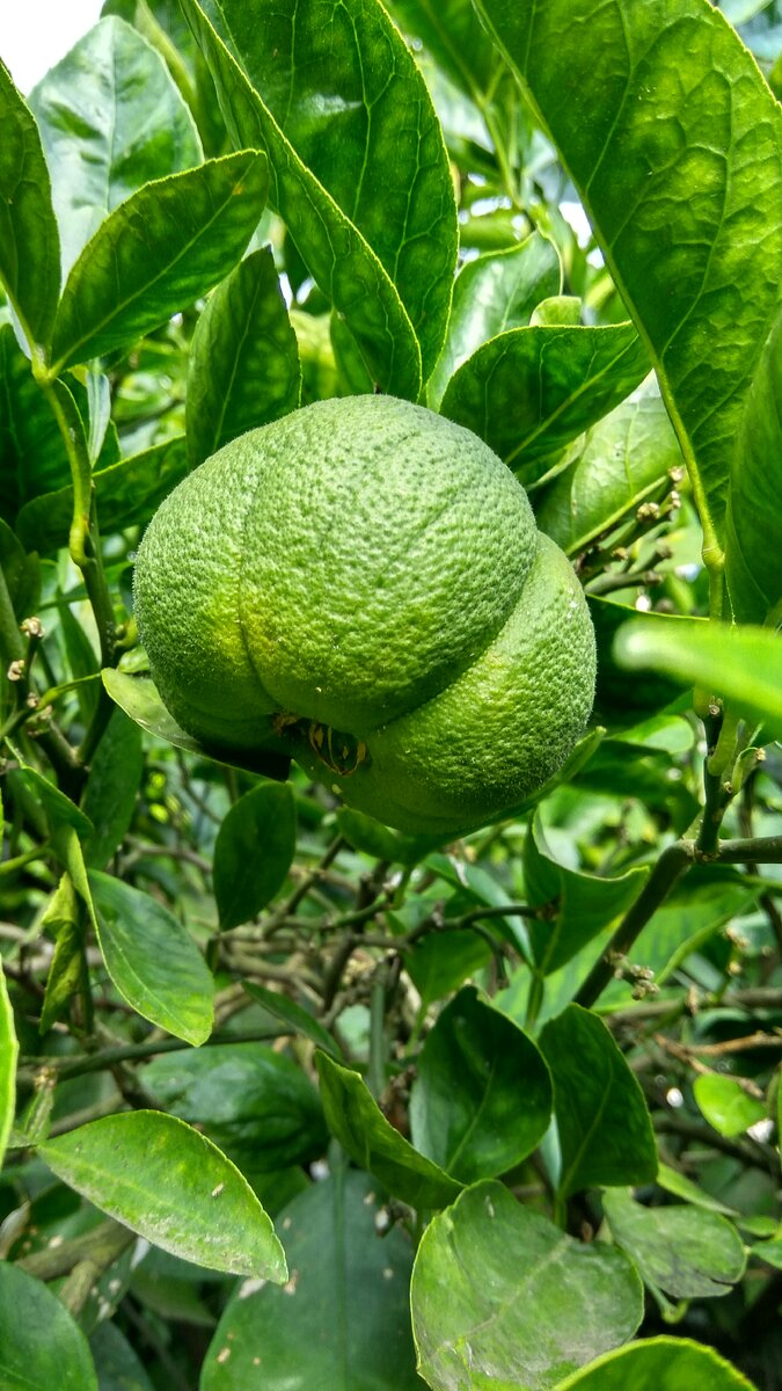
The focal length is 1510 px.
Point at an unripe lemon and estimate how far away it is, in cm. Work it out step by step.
Pixel: (368, 613)
Opposite edges: (173, 493), (574, 743)
Apparent span = √((574 - 173)² + (743 - 493)²) = 473 px
Physical span ≈ 8.3 cm
Depth = focal length · physical span / apparent span = 1510 · 8.3 / 473 = 26.5 cm
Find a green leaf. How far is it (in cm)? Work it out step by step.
Pixel: (108, 128)
Opposite edges: (66, 272), (130, 28)
Apparent span = √((130 - 66)² + (272 - 28)²) = 252 px
Physical span ≈ 5.9 cm
Depth = focal length · physical span / apparent span = 1510 · 5.9 / 252 = 35.4 cm
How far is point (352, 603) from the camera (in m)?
0.251
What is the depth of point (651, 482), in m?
0.342
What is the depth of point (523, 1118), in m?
0.330
